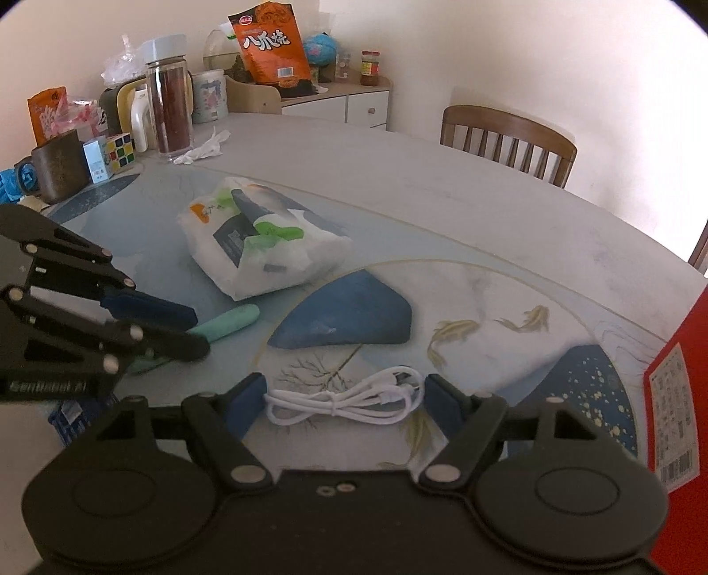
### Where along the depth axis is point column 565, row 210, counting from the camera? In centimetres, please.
The camera is 36 cm from point column 565, row 210.

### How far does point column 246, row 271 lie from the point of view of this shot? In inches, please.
Close to 8 in.

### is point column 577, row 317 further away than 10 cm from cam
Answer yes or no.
yes

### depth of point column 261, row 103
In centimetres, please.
I'd estimate 66 cm.

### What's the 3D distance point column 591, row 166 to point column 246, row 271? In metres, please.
roughly 1.17 m

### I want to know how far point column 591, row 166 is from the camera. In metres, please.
Approximately 0.81 m.

